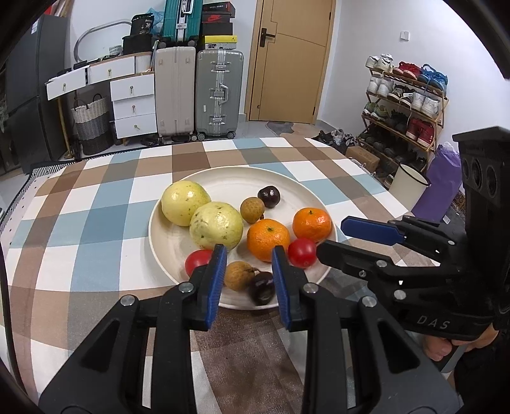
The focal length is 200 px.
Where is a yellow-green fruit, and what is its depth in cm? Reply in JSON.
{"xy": [183, 197], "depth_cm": 23.7}
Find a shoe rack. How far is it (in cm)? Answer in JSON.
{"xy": [390, 75], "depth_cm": 121.1}
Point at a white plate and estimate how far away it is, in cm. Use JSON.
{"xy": [227, 184], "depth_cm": 34.1}
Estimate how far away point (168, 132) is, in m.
1.681
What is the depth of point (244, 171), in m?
0.354
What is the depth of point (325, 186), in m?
0.407
